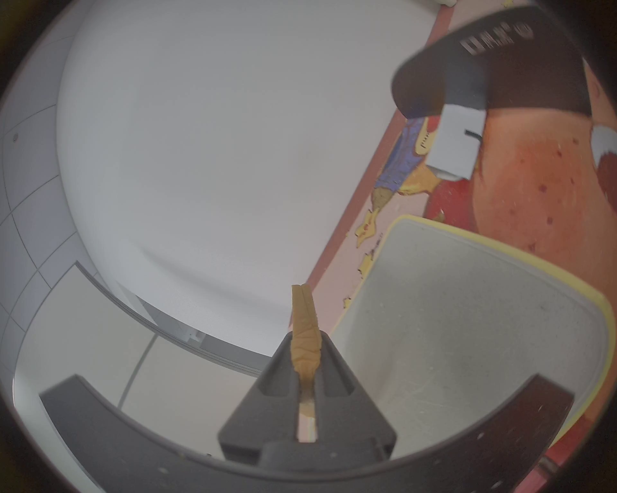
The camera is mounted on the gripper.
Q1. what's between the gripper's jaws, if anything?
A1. there's a tan, tapered tip right in the middle of the jaws, but it's hard to tell if it's an object or part of the gripper.

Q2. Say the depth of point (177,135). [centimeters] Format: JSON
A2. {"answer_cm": 32.9}

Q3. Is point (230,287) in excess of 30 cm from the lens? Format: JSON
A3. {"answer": true}

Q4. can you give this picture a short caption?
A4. wrist view of a gripper over a colorful cartoon-print surface

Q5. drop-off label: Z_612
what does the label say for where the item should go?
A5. the label says Z_612.

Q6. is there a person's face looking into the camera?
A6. no, there isn't

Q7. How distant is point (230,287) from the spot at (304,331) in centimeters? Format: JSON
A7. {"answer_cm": 69.0}

